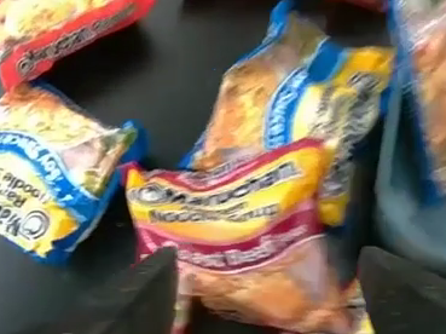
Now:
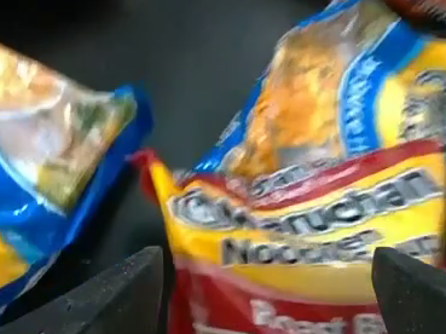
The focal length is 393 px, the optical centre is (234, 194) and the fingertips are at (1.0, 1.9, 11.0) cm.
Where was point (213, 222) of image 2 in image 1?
[156, 200]
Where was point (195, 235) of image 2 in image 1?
[137, 208]
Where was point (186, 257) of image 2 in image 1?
[135, 220]
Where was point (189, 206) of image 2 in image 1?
[141, 192]
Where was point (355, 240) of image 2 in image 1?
[235, 208]
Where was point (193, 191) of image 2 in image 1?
[149, 184]
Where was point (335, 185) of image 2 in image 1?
[243, 174]
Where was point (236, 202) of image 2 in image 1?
[179, 188]
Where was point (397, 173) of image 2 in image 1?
[277, 164]
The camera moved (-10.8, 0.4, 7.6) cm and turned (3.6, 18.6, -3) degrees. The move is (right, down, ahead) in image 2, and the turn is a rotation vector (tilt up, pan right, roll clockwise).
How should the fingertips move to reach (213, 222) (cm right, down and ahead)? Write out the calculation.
In image 1: (156, 200)
Lens distortion: small
Without the rotation = (156, 200) rotated by (-3.6, -18.6, 3) degrees = (7, 219)
Disparity in x = 7 − 213 = -206 px
Pixels from centre = 7 − 234 = -227 px
Depth = (focal length × move right − pixels from centre × move ahead) ÷ disparity = (393 × (-10.8) − (-227) × 7.6) ÷ (-206) = (-4244.4 − (-1725.2)) ÷ (-206) = -2519.2 ÷ (-206) = 12.2 cm
Right of the camera = (x − centre x) × depth ÷ focal length = (213 − 234) × 12.2 ÷ 393 = -0.7 cm
Down from the camera = (y − centre y) × depth ÷ focal length = (222 − 194) × 12.2 ÷ 393 = 0.9 cm
From the fingertips = (right, down, depth) − fingertips = (-0.7, 0.9, 12.2) − (1.0, 1.9, 11.0) = (-1.7, -1.0, 1.2) cm
Is that point where the fingertips would close? no
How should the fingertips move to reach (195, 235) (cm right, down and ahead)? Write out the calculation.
In image 1: (137, 208)
Lens distortion: small
Without the rotation = (137, 208) rotated by (-3.6, -18.6, 3) degrees = (-18, 227)
Disparity in x = -18 − 195 = -213 px
Pixels from centre = -18 − 234 = -252 px
Depth = (focal length × move right − pixels from centre × move ahead) ÷ disparity = (393 × (-10.8) − (-252) × 7.6) ÷ (-213) = (-4244.4 − (-1915.2)) ÷ (-213) = -2329.2 ÷ (-213) = 10.9 cm
Right of the camera = (x − centre x) × depth ÷ focal length = (195 − 234) × 10.9 ÷ 393 = -1.1 cm
Down from the camera = (y − centre y) × depth ÷ focal length = (235 − 194) × 10.9 ÷ 393 = 1.1 cm
From the fingertips = (right, down, depth) − fingertips = (-1.1, 1.1, 10.9) − (1.0, 1.9, 11.0) = (-2.1, -0.8, -0.1) cm
Is that point where the fingertips would close? maybe
